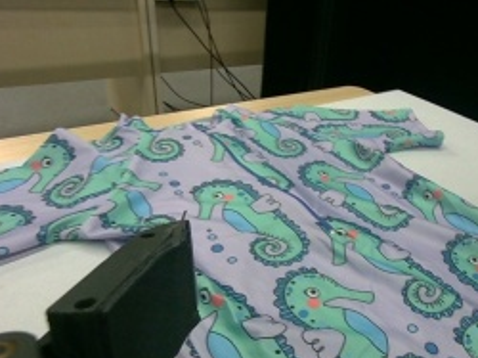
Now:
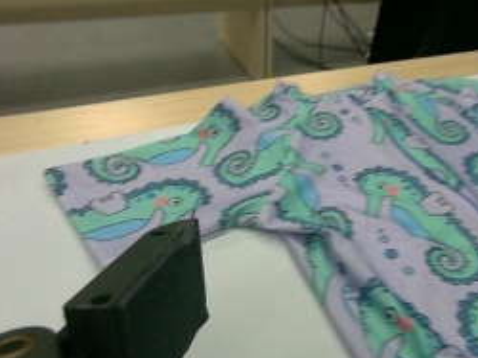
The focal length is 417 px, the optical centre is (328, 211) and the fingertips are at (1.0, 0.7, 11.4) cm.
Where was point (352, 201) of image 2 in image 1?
[185, 209]
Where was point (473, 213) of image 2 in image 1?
[299, 208]
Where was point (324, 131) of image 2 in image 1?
[164, 154]
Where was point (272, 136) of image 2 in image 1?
[109, 161]
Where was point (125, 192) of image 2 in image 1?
out of view
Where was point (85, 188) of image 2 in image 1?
out of view
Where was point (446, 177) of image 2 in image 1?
[277, 181]
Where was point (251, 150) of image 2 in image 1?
[84, 174]
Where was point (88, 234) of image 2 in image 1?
out of view
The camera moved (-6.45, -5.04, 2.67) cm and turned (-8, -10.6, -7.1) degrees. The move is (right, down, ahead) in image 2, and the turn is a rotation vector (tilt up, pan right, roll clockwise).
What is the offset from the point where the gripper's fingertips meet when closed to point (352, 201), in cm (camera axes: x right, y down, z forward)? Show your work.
In image 1: (185, 209)
Lens distortion: small
Without the rotation = (185, 209) rotated by (8, 10.6, 7.1) degrees = (270, 139)
Shift in x = 270 - 352 = -82 px
Pixels from centre = 270 - 328 = -58 px
Depth = (focal length * move right - pixels from centre * move ahead) / shift = (417 * (-6.45) - (-58) * 2.67) / (-82) = (-2689.65 - (-154.86)) / (-82) = -2534.79 / (-82) = 30.9 cm
Right of the camera = (x - centre x) * depth / focal length = (352 - 328) * 30.9 / 417 = 1.8 cm
Down from the camera = (y - centre y) * depth / focal length = (201 - 211) * 30.9 / 417 = -0.7 cm
Offset = (right, down, depth) - fingertips = (1.8, -0.7, 30.9) - (1.0, 0.7, 11.4) = (0.8, -1.4, 19.5) cm
Would the fingertips close on that exact spot? no
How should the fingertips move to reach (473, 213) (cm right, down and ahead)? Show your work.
In image 1: (299, 208)
Lens distortion: small
Without the rotation = (299, 208) rotated by (8, 10.6, 7.1) degrees = (381, 150)
Shift in x = 381 - 473 = -92 px
Pixels from centre = 381 - 328 = 53 px
Depth = (focal length * move right - pixels from centre * move ahead) / shift = (417 * (-6.45) - 53 * 2.67) / (-92) = (-2689.65 - 141.51) / (-92) = -2831.16 / (-92) = 30.8 cm
Right of the camera = (x - centre x) * depth / focal length = (473 - 328) * 30.8 / 417 = 10.7 cm
Down from the camera = (y - centre y) * depth / focal length = (213 - 211) * 30.8 / 417 = 0.1 cm
Offset = (right, down, depth) - fingertips = (10.7, 0.1, 30.8) - (1.0, 0.7, 11.4) = (9.7, -0.6, 19.4) cm
Would the fingertips close on that exact spot? no
